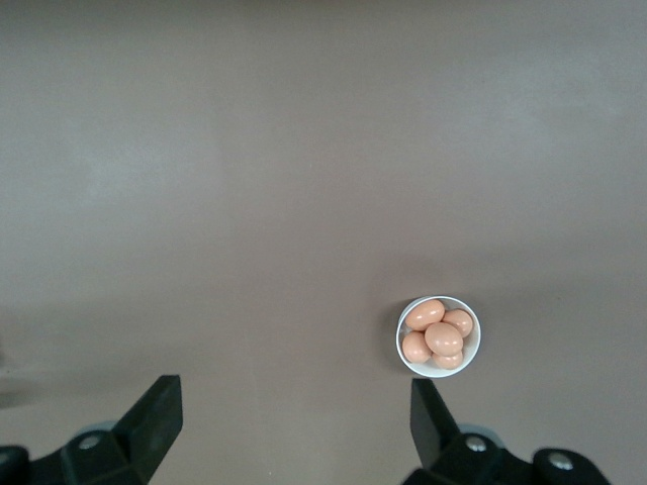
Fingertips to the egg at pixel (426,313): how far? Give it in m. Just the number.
0.413
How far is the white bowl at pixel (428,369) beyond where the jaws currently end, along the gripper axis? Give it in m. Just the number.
0.372
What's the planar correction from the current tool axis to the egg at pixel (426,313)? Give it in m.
right: 0.154 / down: 0.082
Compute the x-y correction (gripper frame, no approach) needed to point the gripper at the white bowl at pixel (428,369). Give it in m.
right: 0.159 / down: 0.162
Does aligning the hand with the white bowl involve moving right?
Yes
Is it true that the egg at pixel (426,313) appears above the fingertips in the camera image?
Yes
